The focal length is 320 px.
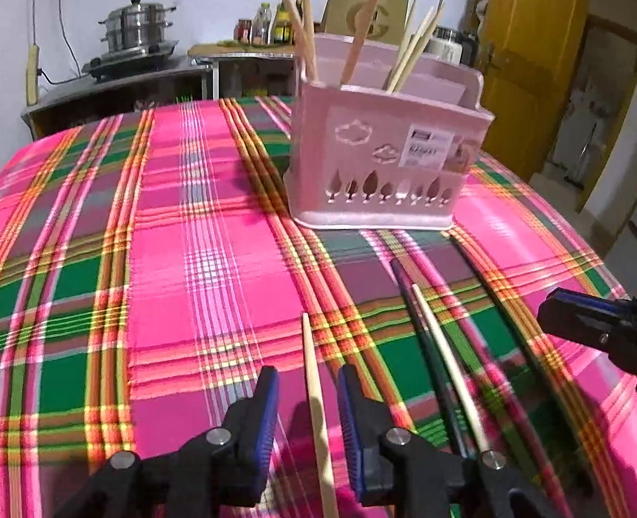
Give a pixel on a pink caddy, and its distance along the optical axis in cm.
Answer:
[384,154], 21.5 cm

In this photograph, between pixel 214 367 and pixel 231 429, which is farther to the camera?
pixel 214 367

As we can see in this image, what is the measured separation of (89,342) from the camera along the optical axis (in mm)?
146

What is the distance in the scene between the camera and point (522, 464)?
124 millimetres

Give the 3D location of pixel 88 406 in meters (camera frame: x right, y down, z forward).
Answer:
(-0.118, 0.072, 0.119)

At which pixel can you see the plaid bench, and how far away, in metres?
(51,299), 0.161 metres

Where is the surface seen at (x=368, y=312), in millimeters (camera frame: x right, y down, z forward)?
(30, 32, 191)

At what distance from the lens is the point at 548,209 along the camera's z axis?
35.8 centimetres

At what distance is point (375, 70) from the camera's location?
0.211 meters

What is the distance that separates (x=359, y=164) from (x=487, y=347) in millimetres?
152

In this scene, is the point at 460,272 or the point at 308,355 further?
the point at 460,272

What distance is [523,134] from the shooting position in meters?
1.526

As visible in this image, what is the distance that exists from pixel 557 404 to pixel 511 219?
0.721ft

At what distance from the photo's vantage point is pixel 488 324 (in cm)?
19.6

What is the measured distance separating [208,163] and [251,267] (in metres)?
0.162

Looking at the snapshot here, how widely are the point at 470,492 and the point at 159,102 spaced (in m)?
1.274

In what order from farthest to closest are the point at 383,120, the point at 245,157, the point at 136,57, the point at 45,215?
the point at 136,57, the point at 245,157, the point at 45,215, the point at 383,120

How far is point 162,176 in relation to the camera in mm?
283

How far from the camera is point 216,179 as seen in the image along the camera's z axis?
0.932ft
